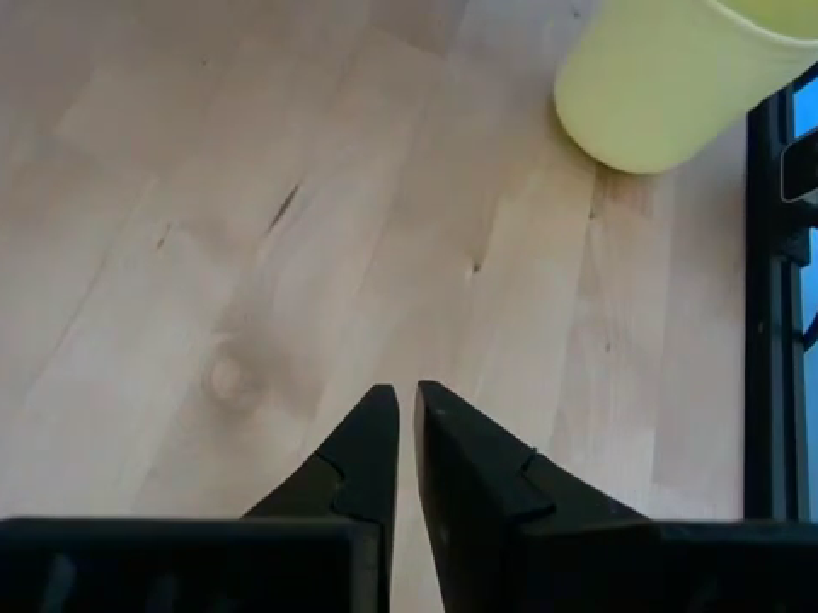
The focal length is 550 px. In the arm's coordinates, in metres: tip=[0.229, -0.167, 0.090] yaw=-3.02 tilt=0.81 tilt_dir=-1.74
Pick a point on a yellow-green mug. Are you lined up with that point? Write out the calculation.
Yellow-green mug: at (679, 62)
Spot straight below the gripper: (289, 473)
Error right in the picture: about 0.136 m
Error up in the picture: about 0.156 m
Picture right, in the arm's axes = (cos(yaw), sin(yaw)) = (cos(-3.02), sin(-3.02)) = (-0.993, -0.121)
Picture up, in the arm's axes = (-sin(yaw), cos(yaw)) = (0.121, -0.993)
Move = error right * picture right + error up * picture up = 0.136 * (-0.993, -0.121) + 0.156 * (0.121, -0.993) = (-0.116, -0.171) m
New position = tip + move = (0.229, -0.167) + (-0.116, -0.171) = (0.113, -0.338) m
Length of the move = sqrt((-0.116)^2 + (-0.171)^2) = 0.207 m
Lined up (within 0.02 m)? 0.207 >= 0.02, so no
